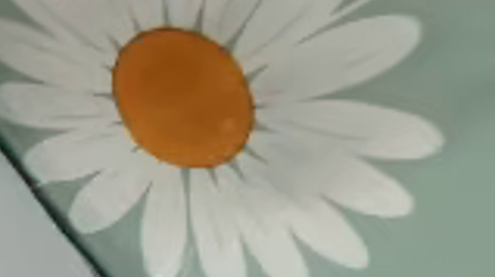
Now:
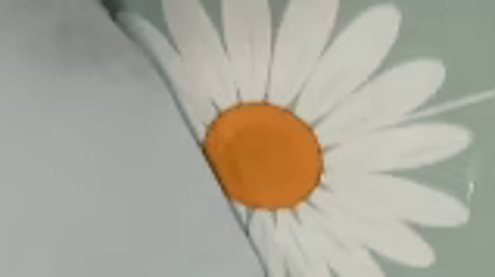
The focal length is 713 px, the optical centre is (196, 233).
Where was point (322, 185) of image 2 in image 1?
[257, 126]
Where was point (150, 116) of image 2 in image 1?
[50, 70]
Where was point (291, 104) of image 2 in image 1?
[196, 23]
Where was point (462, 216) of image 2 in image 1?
[432, 139]
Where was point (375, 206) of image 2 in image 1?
[322, 143]
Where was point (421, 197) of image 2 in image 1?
[376, 121]
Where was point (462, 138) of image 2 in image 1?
[409, 33]
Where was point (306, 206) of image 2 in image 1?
[242, 155]
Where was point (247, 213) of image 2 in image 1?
[179, 174]
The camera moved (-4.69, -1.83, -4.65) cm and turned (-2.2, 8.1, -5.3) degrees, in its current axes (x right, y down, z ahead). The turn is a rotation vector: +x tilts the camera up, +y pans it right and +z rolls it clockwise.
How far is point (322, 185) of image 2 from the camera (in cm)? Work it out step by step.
In image 1: (257, 126)
Lens distortion: small
With the camera's turn undone = (257, 126) rotated by (2.2, -8.1, 5.3) degrees = (167, 100)
Parallax in x = 167 − 322 = -155 px
Pixels from centre = 167 − 196 = -29 px
Depth = (focal length × move right − pixels from centre × move ahead) ÷ parallax = (713 × (-4.69) − (-29) × (-4.65)) ÷ (-155) = (-3343.97 − 134.85) ÷ (-155) = -3478.82 ÷ (-155) = 22.4 cm
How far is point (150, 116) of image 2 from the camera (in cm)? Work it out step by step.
In image 1: (50, 70)
Lens distortion: small
With the camera's turn undone = (50, 70) rotated by (2.2, -8.1, 5.3) degrees = (-43, 16)
Parallax in x = -43 − 150 = -193 px
Pixels from centre = -43 − 196 = -239 px
Depth = (focal length × move right − pixels from centre × move ahead) ÷ parallax = (713 × (-4.69) − (-239) × (-4.65)) ÷ (-193) = (-3343.97 − 1111.35) ÷ (-193) = -4455.32 ÷ (-193) = 23.1 cm
